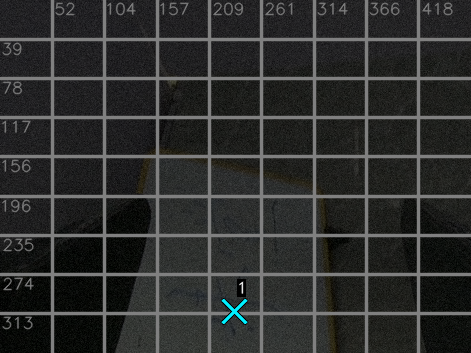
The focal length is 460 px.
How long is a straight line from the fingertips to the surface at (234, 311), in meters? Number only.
0.312
